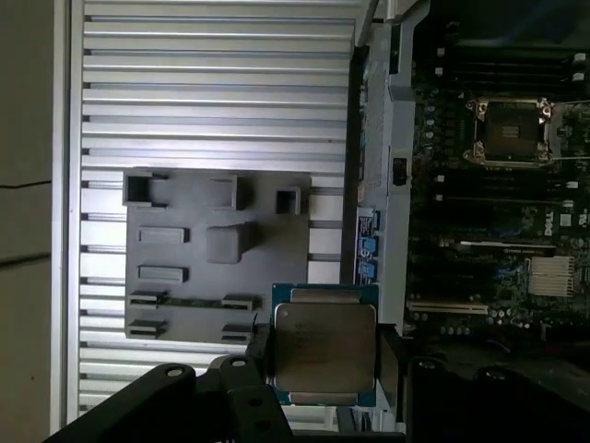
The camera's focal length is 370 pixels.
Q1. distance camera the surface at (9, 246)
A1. Roughly 1301 millimeters

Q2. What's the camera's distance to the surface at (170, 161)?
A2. Roughly 438 millimeters

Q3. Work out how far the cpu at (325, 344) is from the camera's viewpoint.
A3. Roughly 155 millimeters

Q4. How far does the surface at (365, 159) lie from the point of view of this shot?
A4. Roughly 366 millimeters

